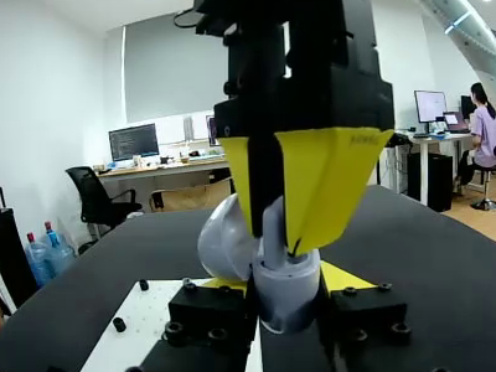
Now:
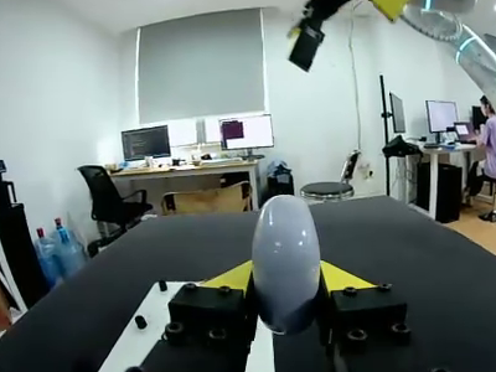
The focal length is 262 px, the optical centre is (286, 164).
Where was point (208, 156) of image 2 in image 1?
[197, 153]
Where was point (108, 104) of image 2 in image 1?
[94, 105]
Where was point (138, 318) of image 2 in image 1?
[116, 320]
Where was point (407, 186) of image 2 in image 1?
[397, 177]
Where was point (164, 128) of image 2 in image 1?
[151, 126]
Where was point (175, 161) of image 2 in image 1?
[163, 159]
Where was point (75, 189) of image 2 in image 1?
[63, 191]
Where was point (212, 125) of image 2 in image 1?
[199, 122]
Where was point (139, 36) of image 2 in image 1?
[124, 35]
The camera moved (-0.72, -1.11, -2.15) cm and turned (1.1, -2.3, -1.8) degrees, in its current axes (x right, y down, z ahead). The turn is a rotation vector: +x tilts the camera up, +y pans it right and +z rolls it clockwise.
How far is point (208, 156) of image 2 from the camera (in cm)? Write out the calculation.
Same point in image 1: (197, 153)
Lens distortion: small
Corrected for the turn = (197, 153) rotated by (-1.1, 2.3, 1.8) degrees = (209, 156)
Disparity in x = 209 - 208 = 1 px, too small to triangulate
Estimated depth ≈ 259.9 cm
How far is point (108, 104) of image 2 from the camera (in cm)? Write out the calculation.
Same point in image 1: (94, 105)
Lens distortion: too large to triangulate
Estimated depth ≈ 249.3 cm
